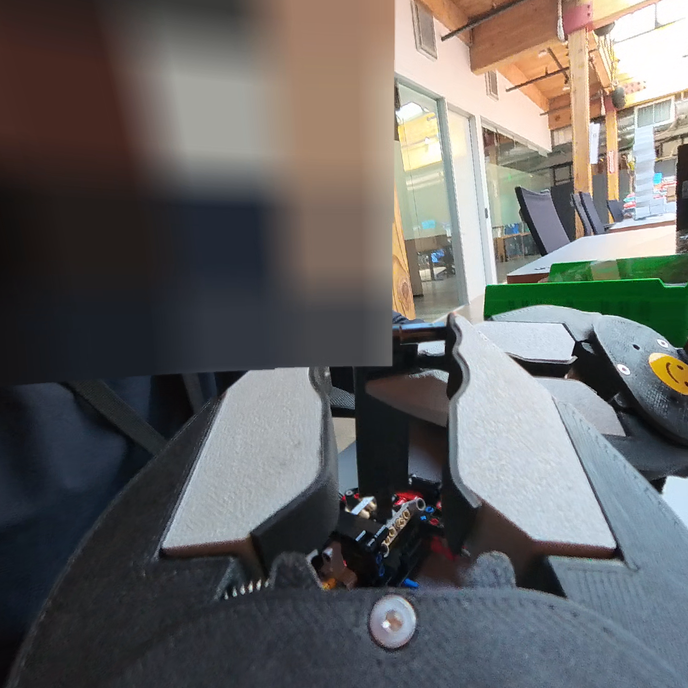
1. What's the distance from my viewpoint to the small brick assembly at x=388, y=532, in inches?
8.2 inches
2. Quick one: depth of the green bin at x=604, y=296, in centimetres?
46.4 centimetres
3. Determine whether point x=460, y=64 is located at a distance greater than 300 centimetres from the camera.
yes
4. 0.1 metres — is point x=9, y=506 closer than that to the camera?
no
